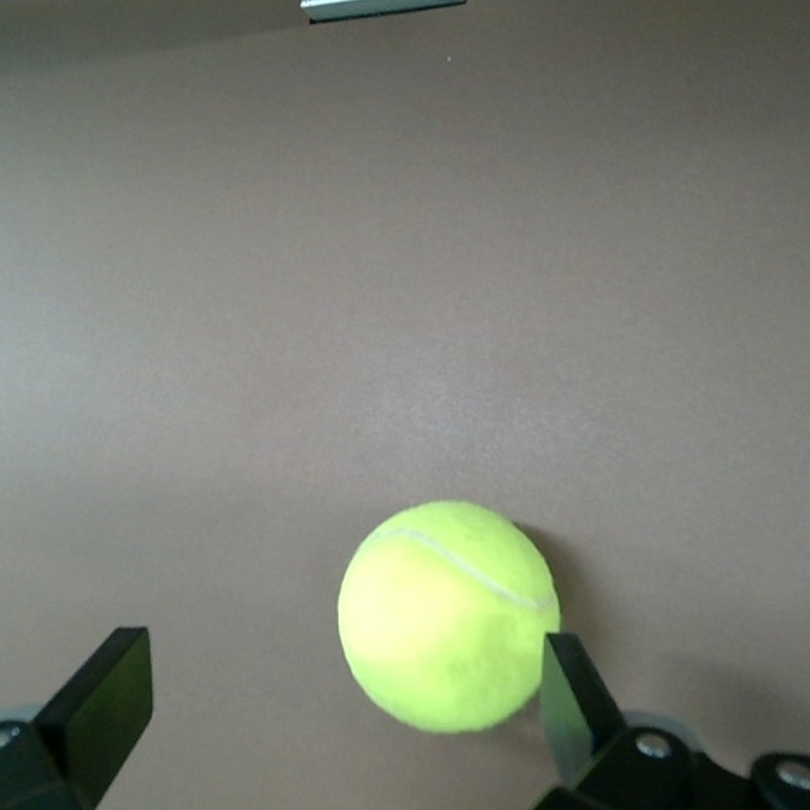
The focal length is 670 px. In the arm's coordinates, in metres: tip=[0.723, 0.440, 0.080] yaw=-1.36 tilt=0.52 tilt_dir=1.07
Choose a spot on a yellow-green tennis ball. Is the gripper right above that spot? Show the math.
Yellow-green tennis ball: at (448, 596)
Going straight down, the gripper lands at: (391, 636)
Error right in the picture ~ 0.017 m
Error up in the picture ~ 0.011 m
Picture right, in the arm's axes = (cos(yaw), sin(yaw)) = (cos(-1.36), sin(-1.36)) = (0.209, -0.978)
Picture up, in the arm's axes = (-sin(yaw), cos(yaw)) = (0.978, 0.209)
Move = error right * picture right + error up * picture up = 0.017 * (0.209, -0.978) + 0.011 * (0.978, 0.209) = (0.014, -0.014) m
Goal = tip + move = (0.723, 0.440) + (0.014, -0.014) = (0.737, 0.426) m
Distance to move = sqrt(0.014**2 + (-0.014)**2) = 0.01980 m
Lined up (within 0.02 m)? 0.01980 < 0.02, so yes
